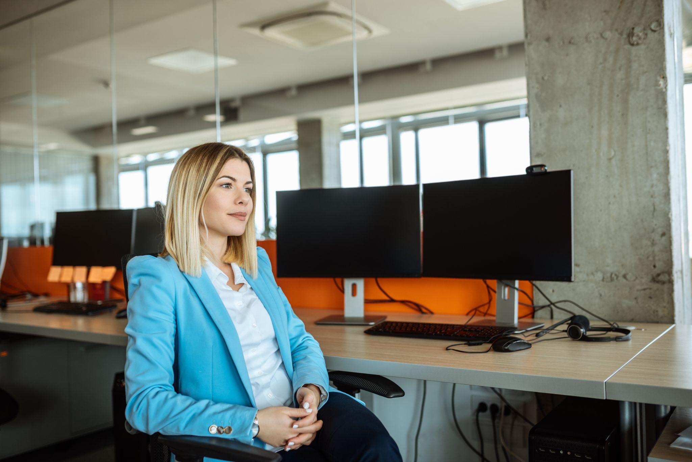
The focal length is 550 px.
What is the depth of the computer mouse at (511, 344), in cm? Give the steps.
Edge pixels: (491, 345), (531, 344)
True size ≈ 12.1 cm
Size in the image = sqrt((531 - 491)^2 + (345 - 344)^2) = 40 px
Depth = focal length * true size / size in the image = 550 * 12.1 / 40 = 166.4 cm
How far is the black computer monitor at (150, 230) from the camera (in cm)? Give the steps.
Edge pixels: (149, 207), (148, 254)
True size ≈ 26.3 cm
Size in the image = sqrt((149 - 148)^2 + (254 - 207)^2) = 47 px
Depth = focal length * true size / size in the image = 550 * 26.3 / 47 = 307.8 cm
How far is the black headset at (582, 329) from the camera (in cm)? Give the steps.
Edge pixels: (537, 332), (629, 339)
True size ≈ 29.6 cm
Size in the image = sqrt((629 - 537)^2 + (339 - 332)^2) = 92 px
Depth = focal length * true size / size in the image = 550 * 29.6 / 92 = 177.0 cm
